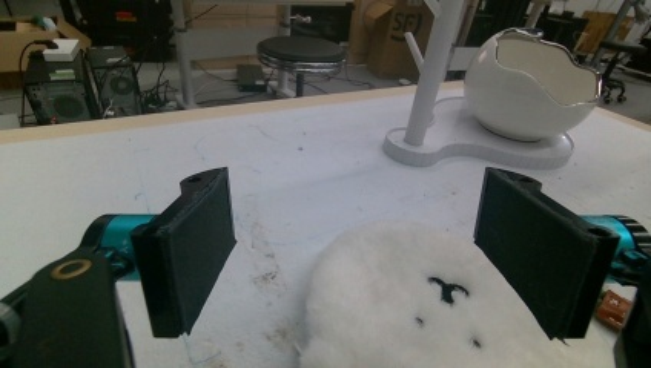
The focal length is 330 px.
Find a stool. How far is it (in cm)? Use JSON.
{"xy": [301, 55], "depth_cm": 106.0}
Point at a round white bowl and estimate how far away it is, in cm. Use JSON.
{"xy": [530, 89], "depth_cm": 32.2}
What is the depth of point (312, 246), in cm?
22.2
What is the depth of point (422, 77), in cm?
30.7
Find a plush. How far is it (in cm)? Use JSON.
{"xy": [415, 305], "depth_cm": 19.1}
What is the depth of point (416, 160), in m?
0.327
